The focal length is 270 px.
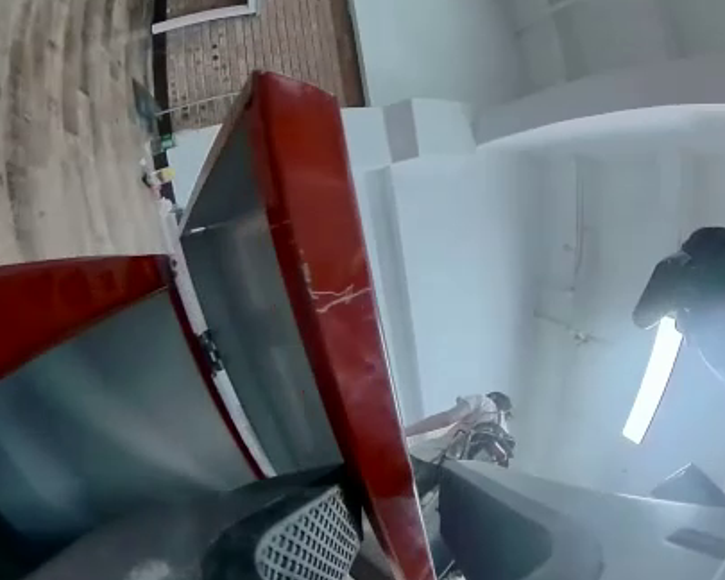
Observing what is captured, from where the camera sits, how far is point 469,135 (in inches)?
71.31

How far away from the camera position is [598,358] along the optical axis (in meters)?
2.140

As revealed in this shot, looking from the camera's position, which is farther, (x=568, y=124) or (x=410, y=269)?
(x=410, y=269)

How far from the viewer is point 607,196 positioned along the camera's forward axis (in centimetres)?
181.8

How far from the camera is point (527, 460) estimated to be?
10.560ft

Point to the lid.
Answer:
(328, 289)

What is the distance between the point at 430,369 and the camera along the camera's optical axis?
2.362m

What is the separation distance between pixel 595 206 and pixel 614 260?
0.530 metres

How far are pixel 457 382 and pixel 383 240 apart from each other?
1.575m

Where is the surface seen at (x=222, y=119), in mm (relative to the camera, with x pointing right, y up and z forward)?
(-931, 1143, 1604)

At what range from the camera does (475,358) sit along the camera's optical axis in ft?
8.246

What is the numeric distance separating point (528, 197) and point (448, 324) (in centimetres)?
149.6

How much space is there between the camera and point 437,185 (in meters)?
2.024

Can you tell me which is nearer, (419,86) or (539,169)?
(419,86)

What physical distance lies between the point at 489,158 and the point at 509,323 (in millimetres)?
1634

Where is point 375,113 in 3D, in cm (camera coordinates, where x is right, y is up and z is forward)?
(6.2, 121.5, 173.2)

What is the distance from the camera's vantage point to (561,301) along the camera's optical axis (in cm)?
240.2

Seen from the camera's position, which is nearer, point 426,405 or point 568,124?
point 568,124
